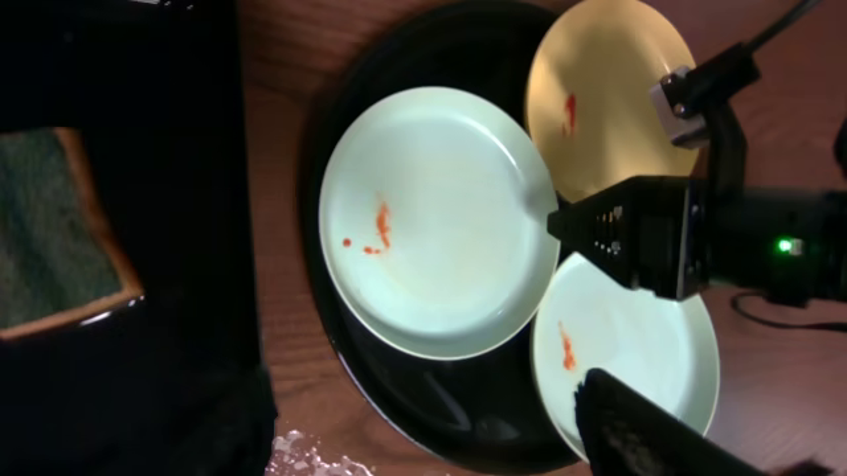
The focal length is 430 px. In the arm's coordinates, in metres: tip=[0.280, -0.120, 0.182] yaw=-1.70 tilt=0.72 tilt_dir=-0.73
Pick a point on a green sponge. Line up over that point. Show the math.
Green sponge: at (60, 230)
Where the gripper would land: (289, 325)
Error right in the picture ≈ -0.111 m
Error up in the picture ≈ 0.048 m
Picture right, in the arm's axes = (cos(yaw), sin(yaw)) = (cos(-1.70), sin(-1.70)) = (-0.129, -0.992)
Picture up, in the arm's axes = (-sin(yaw), cos(yaw)) = (0.992, -0.129)
Move = error right × picture right + error up × picture up = -0.111 × (-0.129, -0.992) + 0.048 × (0.992, -0.129) = (0.062, 0.104) m
Goal = tip + move = (0.280, -0.120) + (0.062, 0.104) = (0.342, -0.016) m
Length of the move = √(0.062² + 0.104²) = 0.121 m
Lined up already (within 0.02 m)? 0.121 ≥ 0.02, so no
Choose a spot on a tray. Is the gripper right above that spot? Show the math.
Tray: at (437, 398)
Where the gripper would land: (289, 325)
Error right in the picture ≈ 0.101 m
Error up in the picture ≈ -0.052 m
Picture right, in the arm's axes = (cos(yaw), sin(yaw)) = (cos(-1.70), sin(-1.70)) = (-0.129, -0.992)
Picture up, in the arm's axes = (-sin(yaw), cos(yaw)) = (0.992, -0.129)
Move = error right × picture right + error up × picture up = 0.101 × (-0.129, -0.992) + (-0.052) × (0.992, -0.129) = (-0.065, -0.093) m
Goal = tip + move = (0.280, -0.120) + (-0.065, -0.093) = (0.215, -0.213) m
Length of the move = √((-0.065)² + (-0.093)²) = 0.113 m
Lined up (within 0.02 m)? 0.113 ≥ 0.02, so no
